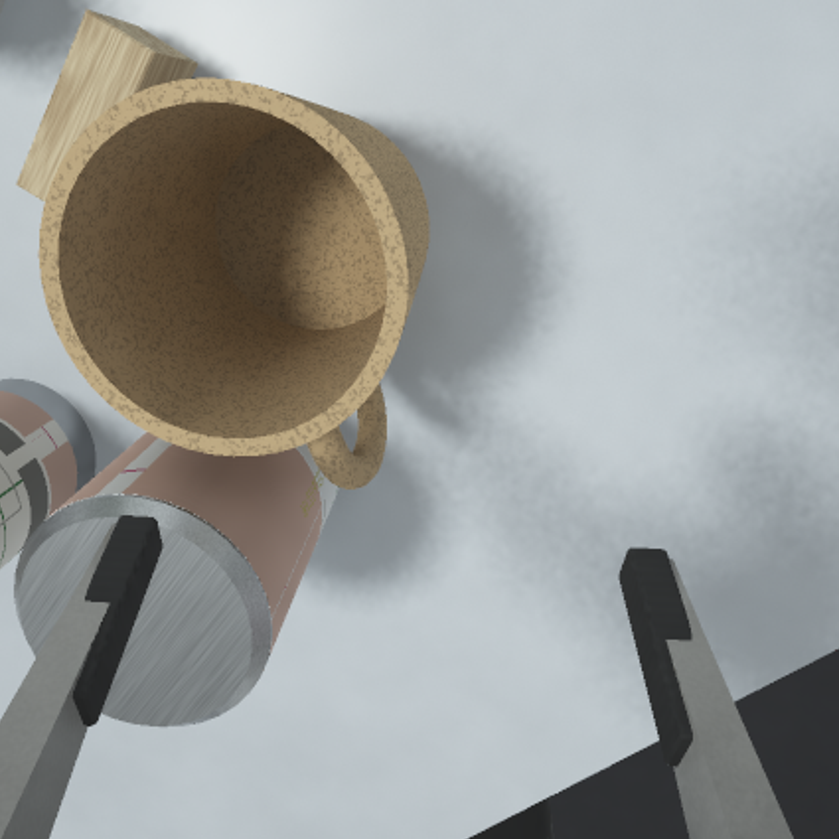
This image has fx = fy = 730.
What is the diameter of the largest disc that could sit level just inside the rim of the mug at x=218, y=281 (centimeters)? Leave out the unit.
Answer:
8.0
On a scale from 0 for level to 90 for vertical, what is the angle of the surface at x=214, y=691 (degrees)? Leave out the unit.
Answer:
0
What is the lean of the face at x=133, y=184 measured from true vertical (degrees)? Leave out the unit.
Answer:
1
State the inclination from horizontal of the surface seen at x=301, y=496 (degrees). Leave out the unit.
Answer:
90
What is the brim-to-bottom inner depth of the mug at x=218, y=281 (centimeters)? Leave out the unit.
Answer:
10.2
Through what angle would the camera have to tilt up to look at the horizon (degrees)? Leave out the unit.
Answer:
68
